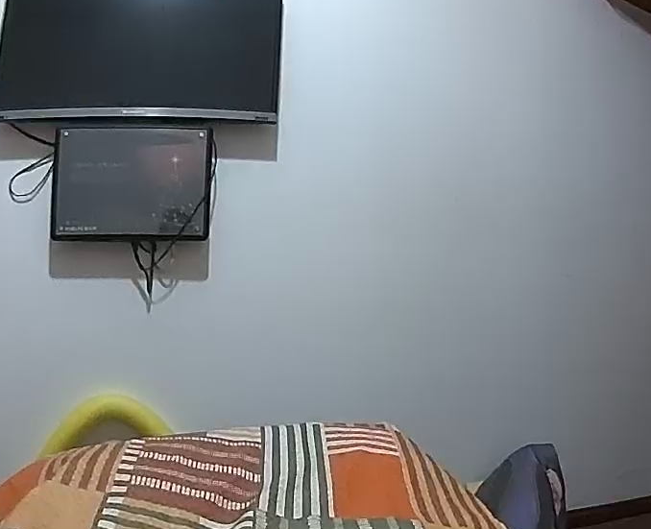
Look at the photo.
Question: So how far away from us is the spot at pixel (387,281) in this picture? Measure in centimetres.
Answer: 165.1 cm

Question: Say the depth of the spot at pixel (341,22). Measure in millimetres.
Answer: 1595 mm

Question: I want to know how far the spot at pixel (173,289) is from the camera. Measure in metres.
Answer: 1.482 m

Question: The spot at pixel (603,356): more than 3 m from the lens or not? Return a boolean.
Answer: false

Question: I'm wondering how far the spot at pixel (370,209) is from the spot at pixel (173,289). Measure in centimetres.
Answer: 57.3 cm

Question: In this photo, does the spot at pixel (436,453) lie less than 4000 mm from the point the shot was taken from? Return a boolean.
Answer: true

